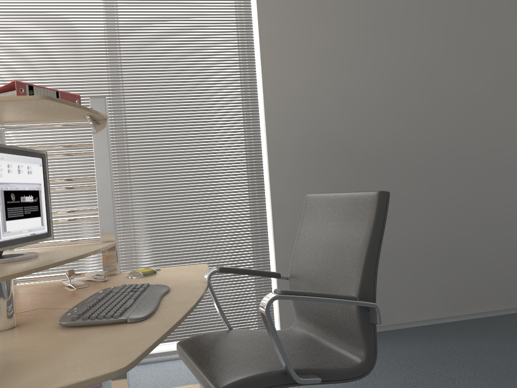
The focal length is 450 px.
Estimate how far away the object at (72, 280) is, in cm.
189.0
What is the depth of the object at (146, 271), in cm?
211.0
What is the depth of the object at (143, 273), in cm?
202.8
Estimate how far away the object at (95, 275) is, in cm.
197.6
